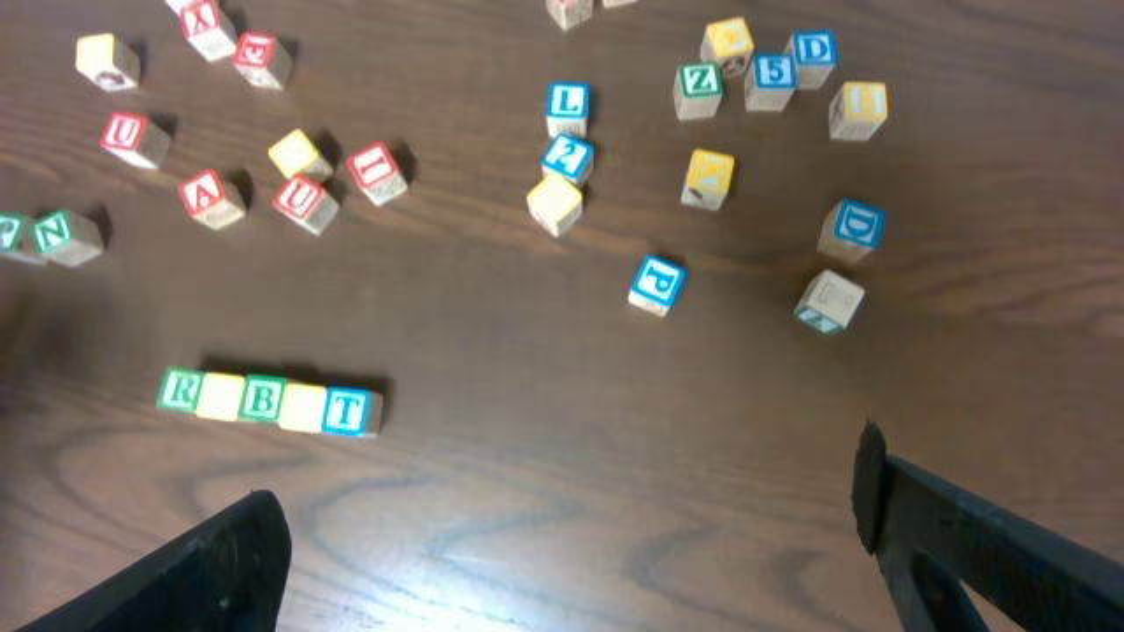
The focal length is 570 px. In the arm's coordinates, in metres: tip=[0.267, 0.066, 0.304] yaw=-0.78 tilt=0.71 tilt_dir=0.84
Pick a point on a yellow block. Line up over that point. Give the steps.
Yellow block: pixel (220, 394)
Where the gripper would land: (577, 488)
Offset right in the picture ≈ -0.246 m
Offset up in the picture ≈ 0.061 m
Picture right, in the arm's axes = (cos(yaw), sin(yaw)) = (cos(-0.78), sin(-0.78)) = (0.711, -0.703)
Picture up, in the arm's axes = (-sin(yaw), cos(yaw)) = (0.703, 0.711)
Move = offset right × picture right + offset up × picture up = -0.246 × (0.711, -0.703) + 0.061 × (0.703, 0.711) = (-0.132, 0.216) m
Target = tip + move = (0.267, 0.066) + (-0.132, 0.216) = (0.135, 0.282) m
Distance to move = √((-0.132)² + 0.216²) = 0.253 m
Lined up before moving (within 0.02 m)? 0.253 ≥ 0.02, so no
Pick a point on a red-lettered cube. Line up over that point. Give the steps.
Red-lettered cube: pixel (208, 193)
Where the gripper would land: (577, 488)
Offset right in the picture ≈ -0.277 m
Offset up in the picture ≈ 0.210 m
Picture right, in the arm's axes = (cos(yaw), sin(yaw)) = (cos(-0.78), sin(-0.78)) = (0.711, -0.703)
Picture up, in the arm's axes = (-sin(yaw), cos(yaw)) = (0.703, 0.711)
Move = offset right × picture right + offset up × picture up = -0.277 × (0.711, -0.703) + 0.210 × (0.703, 0.711) = (-0.049, 0.344) m
Target = tip + move = (0.267, 0.066) + (-0.049, 0.344) = (0.218, 0.410) m
Distance to move = √((-0.049)² + 0.344²) = 0.347 m
Lined up before moving (within 0.02 m)? 0.347 ≥ 0.02, so no
